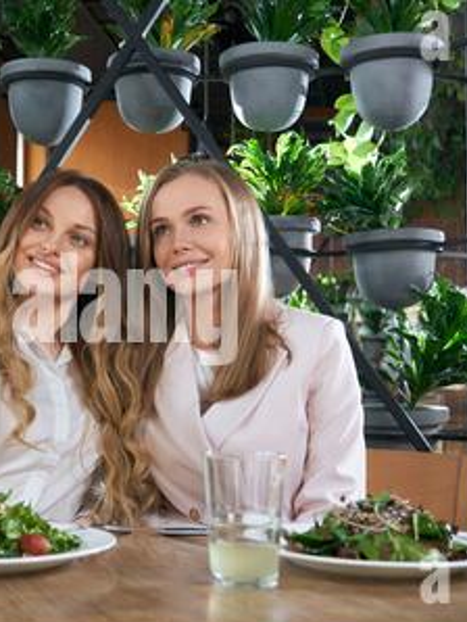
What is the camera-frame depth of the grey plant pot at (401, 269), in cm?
240.1
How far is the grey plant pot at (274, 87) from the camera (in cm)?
231.6
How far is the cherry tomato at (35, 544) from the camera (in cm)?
107.8
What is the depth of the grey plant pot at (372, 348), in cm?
287.4
